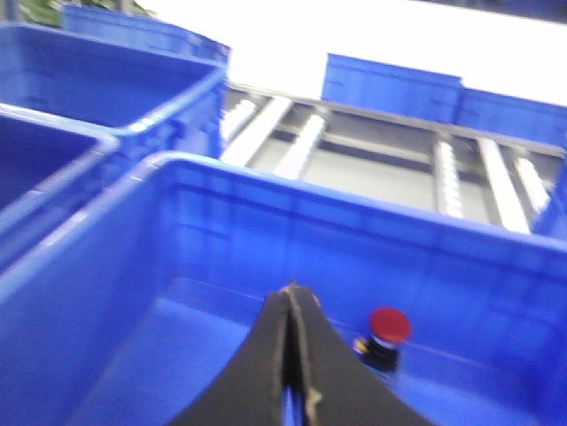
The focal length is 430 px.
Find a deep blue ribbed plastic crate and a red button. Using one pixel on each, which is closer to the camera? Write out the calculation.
Deep blue ribbed plastic crate: at (386, 88), depth ≈ 114.1 cm
Red button: at (391, 326), depth ≈ 37.9 cm
Depths: 37.9 < 114.1
Closer to the camera: red button
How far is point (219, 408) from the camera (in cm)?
6.6
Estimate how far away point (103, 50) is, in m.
0.719
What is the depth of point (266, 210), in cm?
42.0
